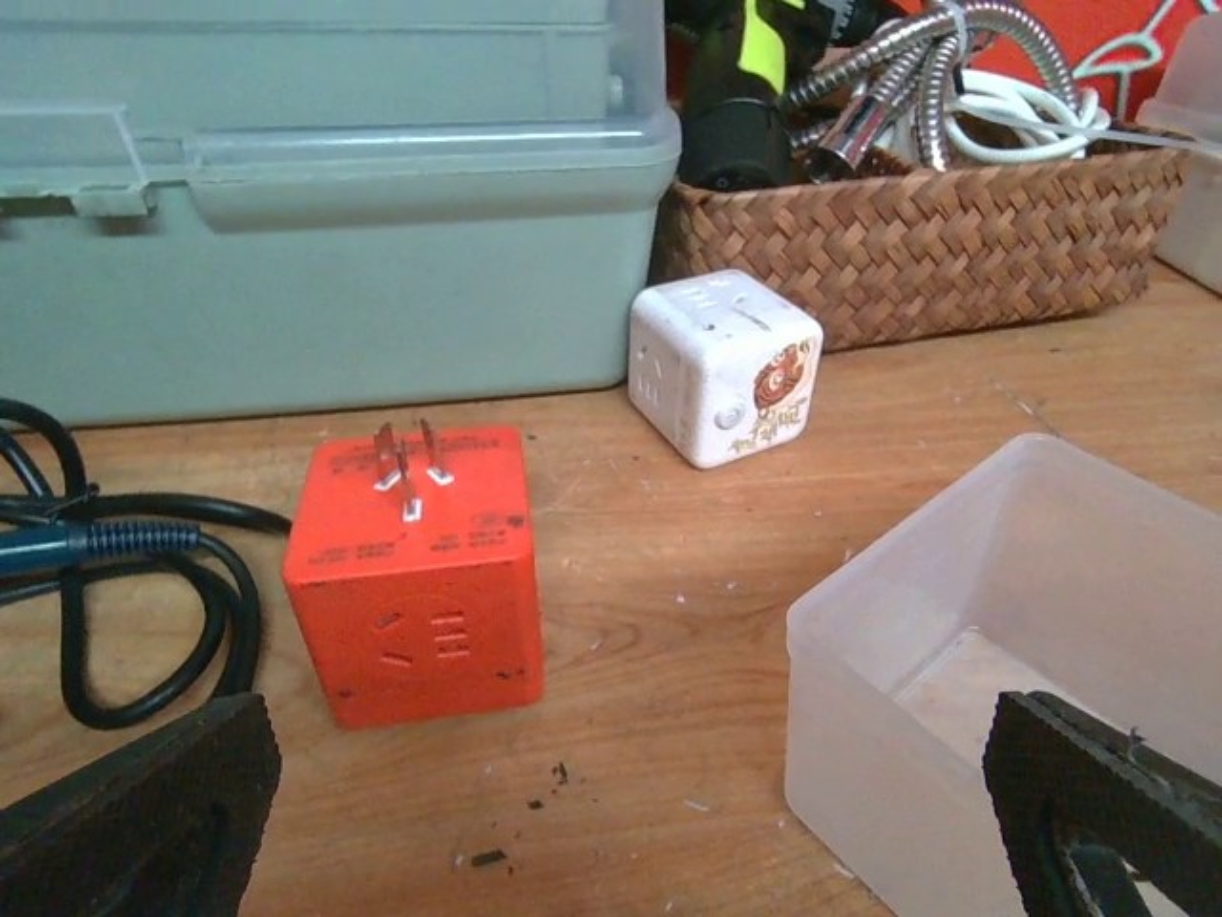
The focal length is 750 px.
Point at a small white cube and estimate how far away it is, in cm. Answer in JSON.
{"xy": [722, 358], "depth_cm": 26.8}
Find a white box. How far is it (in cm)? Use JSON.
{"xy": [1054, 574], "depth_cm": 20.6}
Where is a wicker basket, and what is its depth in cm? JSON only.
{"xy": [905, 253], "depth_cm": 33.9}
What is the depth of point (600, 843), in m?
0.185
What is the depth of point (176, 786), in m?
0.076
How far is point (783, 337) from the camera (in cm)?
27.7
